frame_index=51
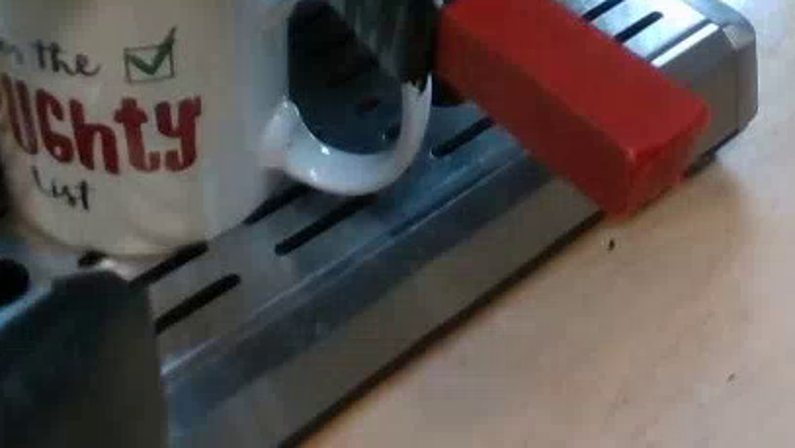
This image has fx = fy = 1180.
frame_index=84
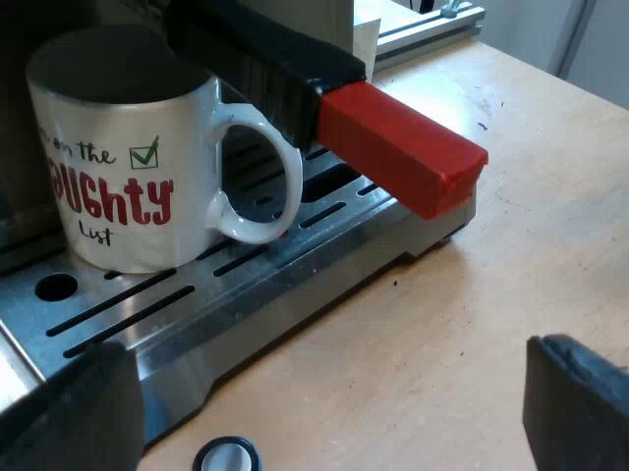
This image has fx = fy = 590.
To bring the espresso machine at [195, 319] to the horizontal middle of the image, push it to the right.
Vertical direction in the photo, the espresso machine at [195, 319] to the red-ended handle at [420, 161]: up.
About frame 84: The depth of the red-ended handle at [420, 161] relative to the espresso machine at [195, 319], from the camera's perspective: closer.
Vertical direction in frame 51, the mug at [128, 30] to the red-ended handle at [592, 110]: down.
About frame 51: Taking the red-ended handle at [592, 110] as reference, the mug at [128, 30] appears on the left side in the photo.
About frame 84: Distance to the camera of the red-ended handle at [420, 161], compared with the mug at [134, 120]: closer.
